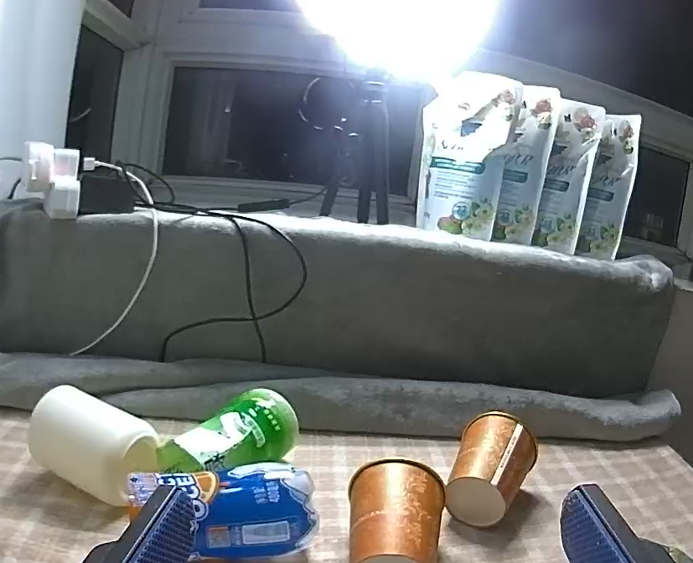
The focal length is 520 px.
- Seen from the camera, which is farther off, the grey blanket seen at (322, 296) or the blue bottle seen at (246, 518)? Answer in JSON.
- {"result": "grey blanket"}
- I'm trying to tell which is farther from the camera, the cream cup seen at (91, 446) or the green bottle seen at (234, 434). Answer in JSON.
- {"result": "green bottle"}
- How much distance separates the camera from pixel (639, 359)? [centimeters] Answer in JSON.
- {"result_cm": 57.6}
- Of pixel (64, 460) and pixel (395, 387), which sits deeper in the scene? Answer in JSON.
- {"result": "pixel (395, 387)"}
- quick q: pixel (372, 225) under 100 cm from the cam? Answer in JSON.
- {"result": true}
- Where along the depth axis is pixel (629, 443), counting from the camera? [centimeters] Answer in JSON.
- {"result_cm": 52.0}
